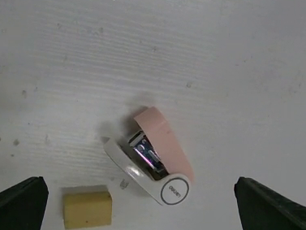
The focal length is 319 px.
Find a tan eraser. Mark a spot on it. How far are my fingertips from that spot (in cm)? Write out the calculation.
Where the fingertips would meet: at (140, 183), depth ≈ 14.9 cm
Tan eraser: at (87, 207), depth ≈ 21.3 cm
Ahead = object depth − fingertip depth = 21.3 − 14.9 = 6.4 cm
Right of the fingertips ≈ -3.8 cm
Down from the fingertips ≈ 2.3 cm
Total distance = √(ahead² + right² + down²) = √(6.4² + (-3.8)² + 2.3²) = 7.8 cm
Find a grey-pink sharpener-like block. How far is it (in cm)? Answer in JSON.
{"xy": [155, 162], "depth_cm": 20.7}
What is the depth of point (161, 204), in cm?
21.5
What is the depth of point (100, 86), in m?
0.196
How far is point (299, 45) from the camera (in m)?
0.231
